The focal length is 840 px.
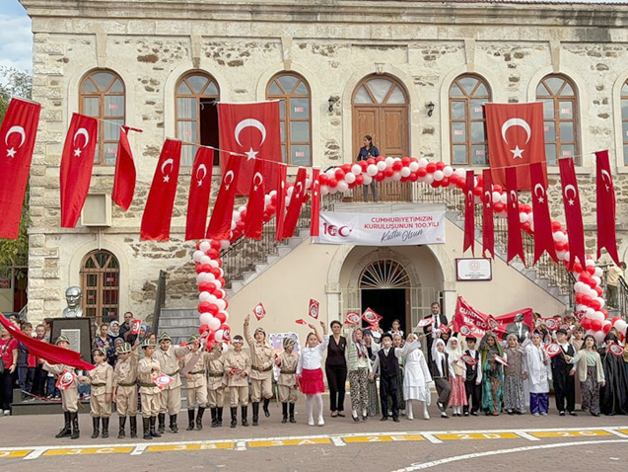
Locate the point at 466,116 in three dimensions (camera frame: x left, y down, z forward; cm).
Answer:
(-397, -311, 2162)

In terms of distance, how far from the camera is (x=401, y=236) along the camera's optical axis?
19.0 meters

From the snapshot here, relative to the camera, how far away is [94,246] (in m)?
20.4

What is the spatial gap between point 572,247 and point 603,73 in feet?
26.1

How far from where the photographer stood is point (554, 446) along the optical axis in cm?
1093

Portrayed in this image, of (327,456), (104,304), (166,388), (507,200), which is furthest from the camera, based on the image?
(104,304)

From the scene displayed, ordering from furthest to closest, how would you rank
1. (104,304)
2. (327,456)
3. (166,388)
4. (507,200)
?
(104,304) → (507,200) → (166,388) → (327,456)

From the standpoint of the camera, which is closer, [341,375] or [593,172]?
[341,375]

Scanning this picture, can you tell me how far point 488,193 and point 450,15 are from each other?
5.91 m

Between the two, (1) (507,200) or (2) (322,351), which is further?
(1) (507,200)

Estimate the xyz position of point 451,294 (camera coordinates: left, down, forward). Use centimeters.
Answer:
(-323, 138, 1961)

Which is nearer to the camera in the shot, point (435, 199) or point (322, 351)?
point (322, 351)

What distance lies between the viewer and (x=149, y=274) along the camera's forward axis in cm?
2047

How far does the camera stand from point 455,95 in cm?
2164

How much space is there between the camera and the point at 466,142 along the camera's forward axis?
21.6 m

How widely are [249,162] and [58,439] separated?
8172 mm

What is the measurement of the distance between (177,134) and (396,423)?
10570mm

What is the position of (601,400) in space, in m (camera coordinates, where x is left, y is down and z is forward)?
(-4.88, 2.78, 14.05)

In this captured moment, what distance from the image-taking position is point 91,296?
20483mm

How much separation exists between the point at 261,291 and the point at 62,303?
5078 mm

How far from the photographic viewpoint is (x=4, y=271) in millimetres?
31198

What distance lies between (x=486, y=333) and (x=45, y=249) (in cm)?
1117

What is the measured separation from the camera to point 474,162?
70.5 ft
